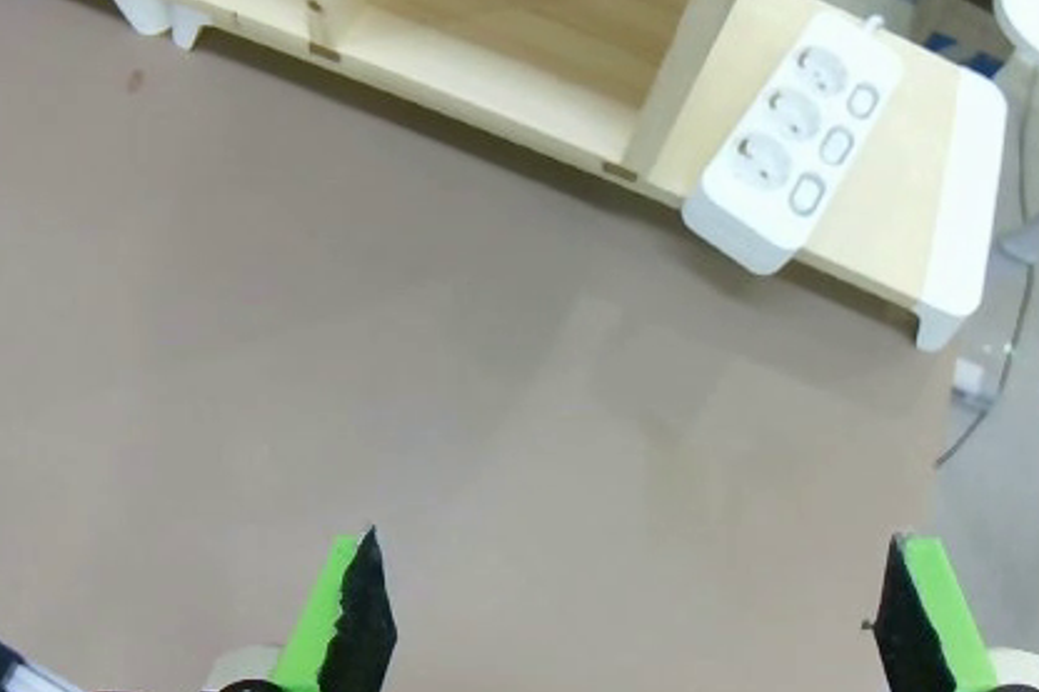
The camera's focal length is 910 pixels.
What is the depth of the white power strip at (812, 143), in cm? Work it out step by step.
Real span ≈ 6.8 cm
Edges: (754, 103), (848, 169)
Span in pixels = sqrt((848 - 754)^2 + (169 - 103)^2) = 115 px
Depth = focal length * real span / span in pixels = 910 * 6.8 / 115 = 53.8 cm
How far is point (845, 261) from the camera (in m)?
0.538
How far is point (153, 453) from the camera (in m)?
0.474
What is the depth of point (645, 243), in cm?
57.7
